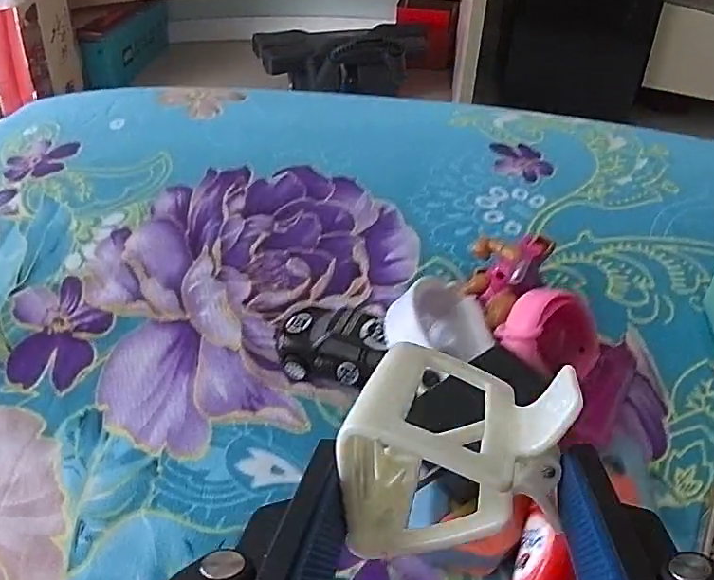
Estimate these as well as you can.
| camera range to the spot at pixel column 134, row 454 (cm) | 23.8 |
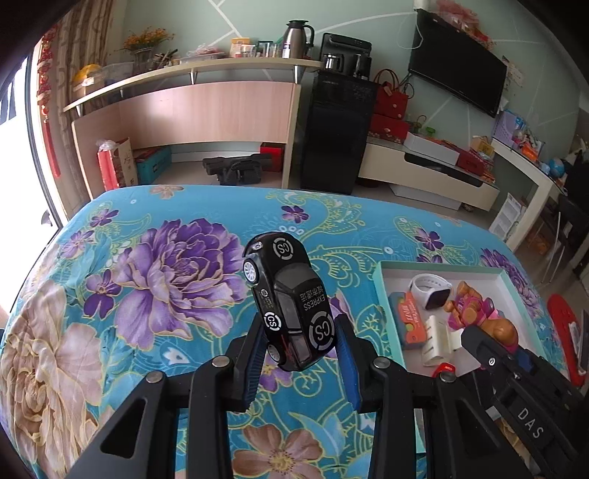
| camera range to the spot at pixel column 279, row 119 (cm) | 114.8 |
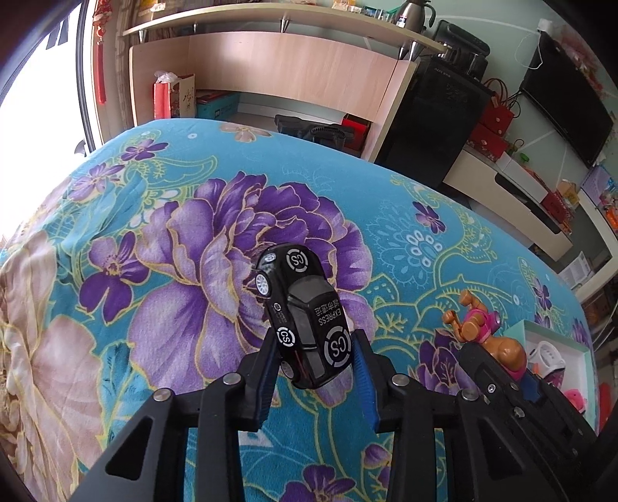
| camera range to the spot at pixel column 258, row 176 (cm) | 22.4 |
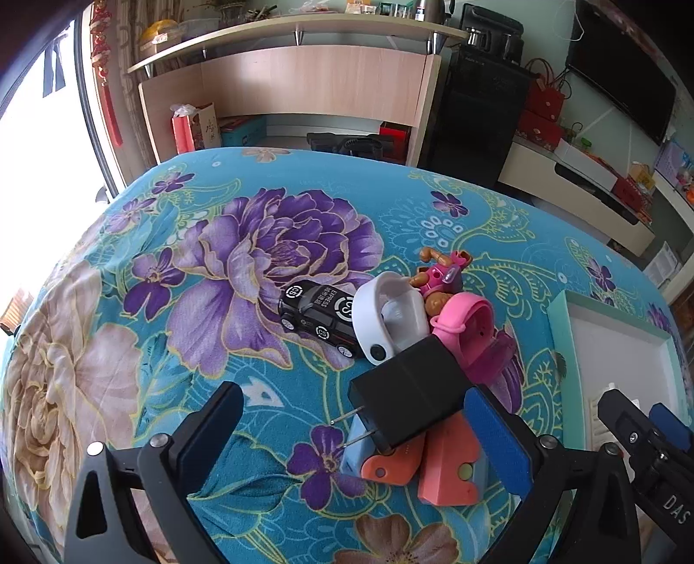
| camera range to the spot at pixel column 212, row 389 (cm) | 14.6 |
